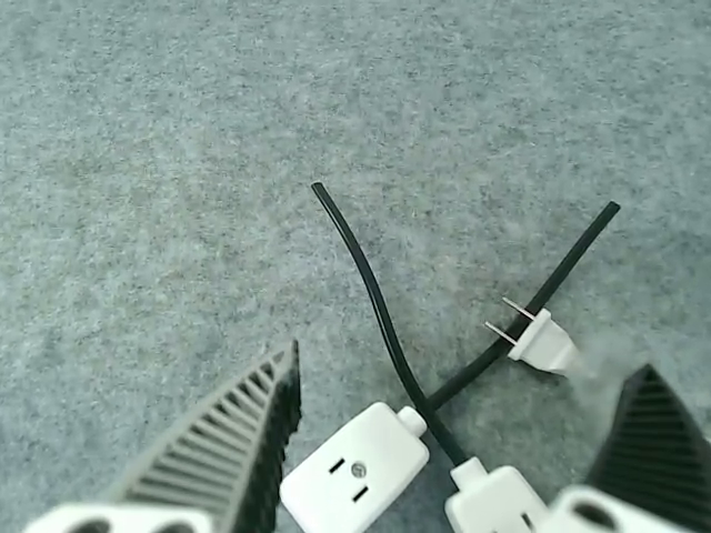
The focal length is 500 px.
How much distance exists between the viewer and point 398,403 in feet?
0.674

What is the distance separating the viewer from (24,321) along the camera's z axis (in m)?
0.227

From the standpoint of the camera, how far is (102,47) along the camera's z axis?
30.4cm

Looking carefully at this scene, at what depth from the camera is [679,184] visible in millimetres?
247

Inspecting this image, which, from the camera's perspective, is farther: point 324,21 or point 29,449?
point 324,21

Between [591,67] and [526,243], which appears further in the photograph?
[591,67]

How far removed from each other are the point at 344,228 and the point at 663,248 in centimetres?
14.8

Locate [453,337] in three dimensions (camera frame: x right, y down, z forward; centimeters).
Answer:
(4.3, 3.0, 21.7)

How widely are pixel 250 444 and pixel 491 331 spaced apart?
0.152 m

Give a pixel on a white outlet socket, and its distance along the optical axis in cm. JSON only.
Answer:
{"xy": [356, 468], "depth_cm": 17.9}

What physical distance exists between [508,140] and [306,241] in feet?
0.390

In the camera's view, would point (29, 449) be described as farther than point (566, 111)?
No

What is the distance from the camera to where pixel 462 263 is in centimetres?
23.2

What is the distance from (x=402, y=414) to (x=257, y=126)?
171 millimetres

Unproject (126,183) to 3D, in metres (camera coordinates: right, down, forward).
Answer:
(-0.117, -0.043, 0.258)

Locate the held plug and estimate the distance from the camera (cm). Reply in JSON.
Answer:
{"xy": [539, 339], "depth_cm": 21.3}

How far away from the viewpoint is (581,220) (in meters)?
0.240

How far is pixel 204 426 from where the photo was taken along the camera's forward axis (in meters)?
0.090

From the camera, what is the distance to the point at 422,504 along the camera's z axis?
18.9 centimetres
